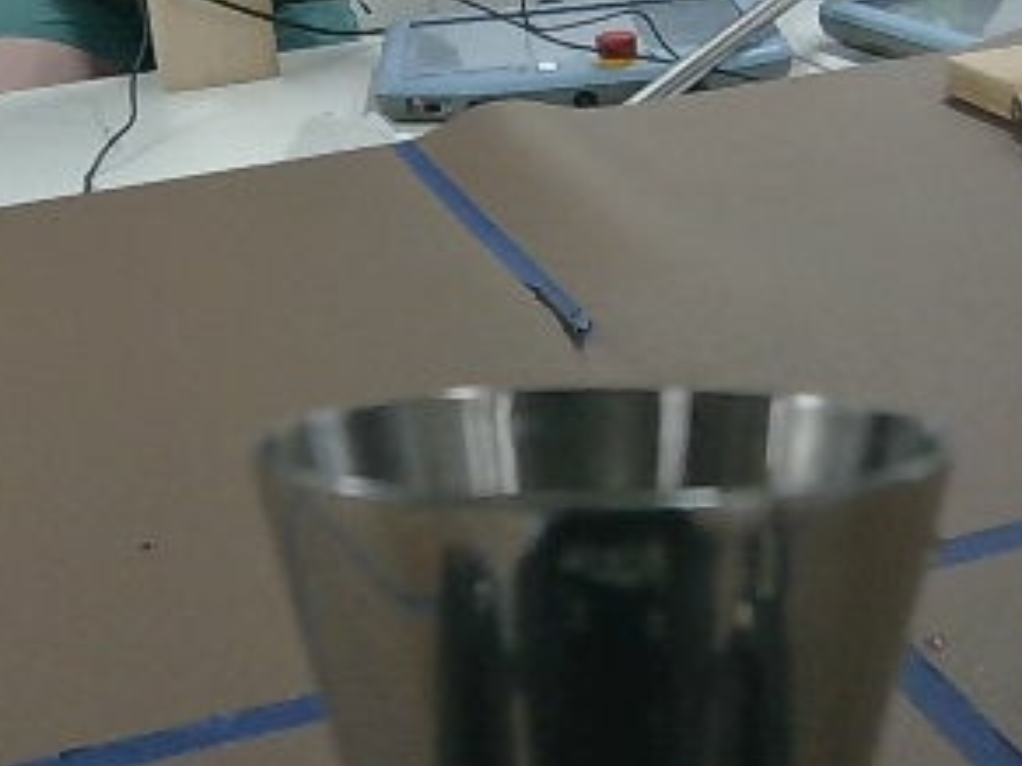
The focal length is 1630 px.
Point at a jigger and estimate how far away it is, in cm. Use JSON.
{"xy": [533, 638], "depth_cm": 18.9}
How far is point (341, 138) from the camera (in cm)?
113.7
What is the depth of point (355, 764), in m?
0.21
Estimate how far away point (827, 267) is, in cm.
54.6
